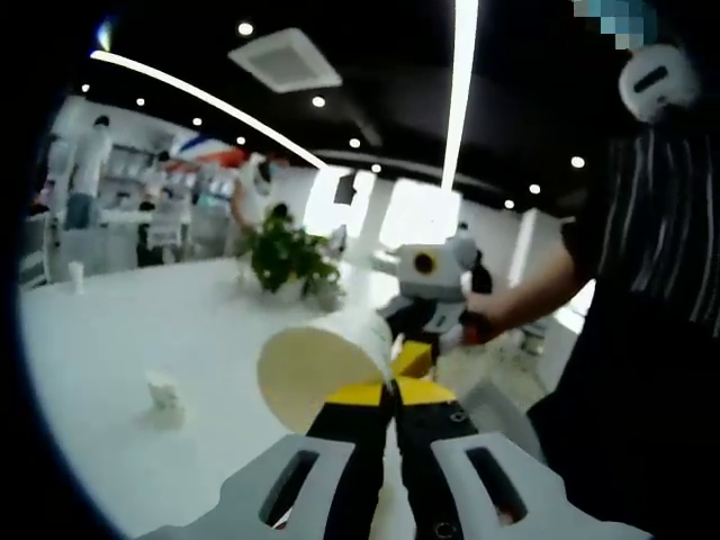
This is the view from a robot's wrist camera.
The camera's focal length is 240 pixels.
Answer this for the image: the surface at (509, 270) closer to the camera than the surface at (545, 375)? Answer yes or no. No
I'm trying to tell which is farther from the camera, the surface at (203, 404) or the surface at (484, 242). The surface at (484, 242).
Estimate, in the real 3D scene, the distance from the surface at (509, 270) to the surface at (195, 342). Looks like 5.51 m.
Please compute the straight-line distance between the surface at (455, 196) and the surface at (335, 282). I get 4.82 m.
